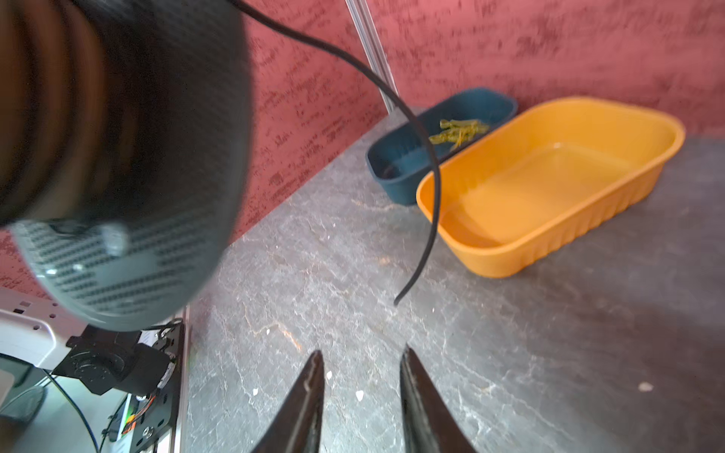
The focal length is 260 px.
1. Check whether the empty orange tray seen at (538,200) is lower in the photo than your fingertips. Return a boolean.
False
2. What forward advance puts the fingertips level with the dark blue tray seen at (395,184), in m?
0.322
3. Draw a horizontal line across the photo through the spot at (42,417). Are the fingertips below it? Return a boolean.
False
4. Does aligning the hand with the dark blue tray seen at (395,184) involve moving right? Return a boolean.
True
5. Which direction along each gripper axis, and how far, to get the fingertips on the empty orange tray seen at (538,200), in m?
right by 0.239 / down by 0.041 / forward by 0.243
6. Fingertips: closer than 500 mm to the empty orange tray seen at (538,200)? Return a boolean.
True
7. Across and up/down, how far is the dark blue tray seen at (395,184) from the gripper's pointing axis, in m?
right by 0.064 / down by 0.047
